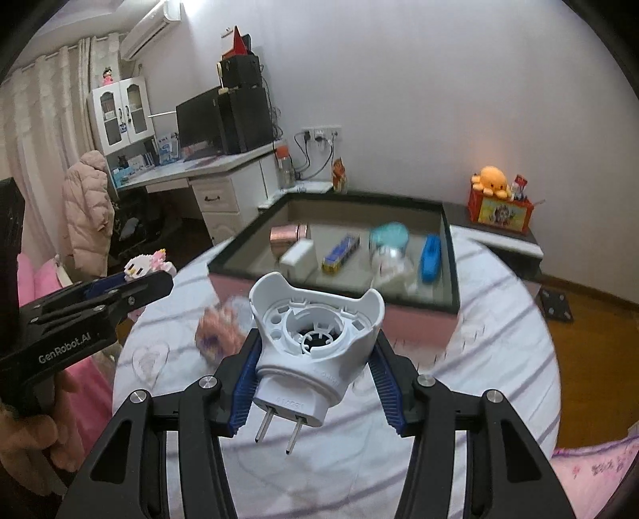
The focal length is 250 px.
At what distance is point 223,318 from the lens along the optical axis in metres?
0.21

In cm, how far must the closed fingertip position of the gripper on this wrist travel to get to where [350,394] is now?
10.3

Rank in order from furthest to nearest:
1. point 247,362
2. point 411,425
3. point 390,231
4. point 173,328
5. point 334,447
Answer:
point 390,231, point 173,328, point 334,447, point 247,362, point 411,425

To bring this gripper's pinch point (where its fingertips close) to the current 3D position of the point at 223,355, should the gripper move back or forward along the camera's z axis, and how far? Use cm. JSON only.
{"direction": "forward", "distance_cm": 7.2}

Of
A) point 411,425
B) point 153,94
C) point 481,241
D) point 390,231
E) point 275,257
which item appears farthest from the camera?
point 153,94

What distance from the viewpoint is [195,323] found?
0.28 metres

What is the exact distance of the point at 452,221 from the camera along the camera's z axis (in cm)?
102.2

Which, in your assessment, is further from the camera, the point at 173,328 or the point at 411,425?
the point at 173,328

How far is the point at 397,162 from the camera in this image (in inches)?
47.18

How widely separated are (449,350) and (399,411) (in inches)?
7.23

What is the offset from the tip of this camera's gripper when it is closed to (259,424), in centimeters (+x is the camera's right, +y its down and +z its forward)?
(-4.9, 9.4, 5.2)

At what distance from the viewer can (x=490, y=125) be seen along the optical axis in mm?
831

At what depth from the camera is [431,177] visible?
1.16 meters

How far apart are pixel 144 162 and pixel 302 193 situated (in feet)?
7.84

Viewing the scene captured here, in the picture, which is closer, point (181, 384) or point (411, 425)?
point (411, 425)

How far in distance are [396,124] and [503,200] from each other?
0.66 meters

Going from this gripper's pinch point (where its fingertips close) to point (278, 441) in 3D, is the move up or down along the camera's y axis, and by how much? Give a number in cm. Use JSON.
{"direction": "down", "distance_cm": 10.2}

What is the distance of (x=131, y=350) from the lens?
9.79 inches

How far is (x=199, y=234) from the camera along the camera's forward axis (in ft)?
6.93

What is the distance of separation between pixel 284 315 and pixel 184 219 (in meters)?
2.73

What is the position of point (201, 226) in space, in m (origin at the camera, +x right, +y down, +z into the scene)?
(-1.119, -0.464, 2.230)

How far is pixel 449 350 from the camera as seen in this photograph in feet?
0.70

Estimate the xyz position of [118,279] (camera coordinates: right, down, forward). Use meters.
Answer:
(-0.155, 0.005, 0.150)

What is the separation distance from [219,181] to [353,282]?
1.03 metres

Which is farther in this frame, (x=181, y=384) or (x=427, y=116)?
(x=427, y=116)

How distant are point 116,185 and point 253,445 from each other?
2.44 meters

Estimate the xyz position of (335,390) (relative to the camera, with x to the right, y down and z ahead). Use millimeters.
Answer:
(8, 46, 89)
